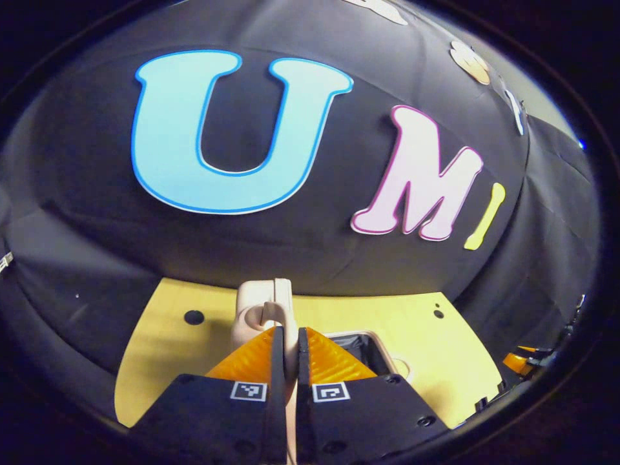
Depth of point (122, 200) from the viewer?
Around 25.0 cm
dist point (278, 361) to point (341, 108)?
Around 33.8 cm
From the camera's point of view, is point (222, 320) or point (278, 361) farther away?
Point (222, 320)
What's the camera depth reading for point (341, 108)?
Around 25.9 cm
Quick check: how far is point (318, 85) from point (222, 320)?
Around 59.3 cm
what is distance of point (346, 256) to the camera
Around 47.3 cm
